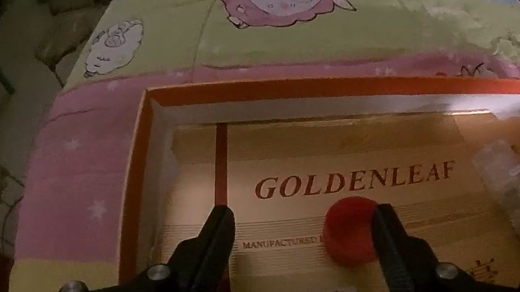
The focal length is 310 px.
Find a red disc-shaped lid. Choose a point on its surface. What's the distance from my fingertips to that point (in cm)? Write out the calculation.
Where the fingertips would meet: at (304, 212), depth ≈ 13.1 cm
Red disc-shaped lid: at (346, 230), depth ≈ 12.9 cm
Forward = object depth - fingertip depth = 12.9 - 13.1 = -0.2 cm
Right of the fingertips ≈ 1.8 cm
Down from the fingertips ≈ 0.8 cm
Distance = √(forward² + right² + down²) = √((-0.2)² + 1.8² + 0.8²) = 2.0 cm
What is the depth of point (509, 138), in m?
0.185
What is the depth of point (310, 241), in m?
0.136
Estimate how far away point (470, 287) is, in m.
0.067
